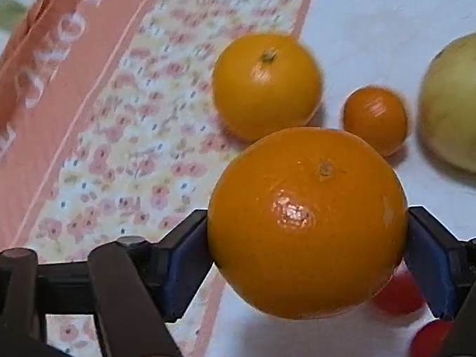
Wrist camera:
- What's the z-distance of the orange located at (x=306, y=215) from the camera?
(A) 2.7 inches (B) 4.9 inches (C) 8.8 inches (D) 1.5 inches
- B
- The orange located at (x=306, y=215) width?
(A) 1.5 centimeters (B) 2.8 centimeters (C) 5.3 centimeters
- C
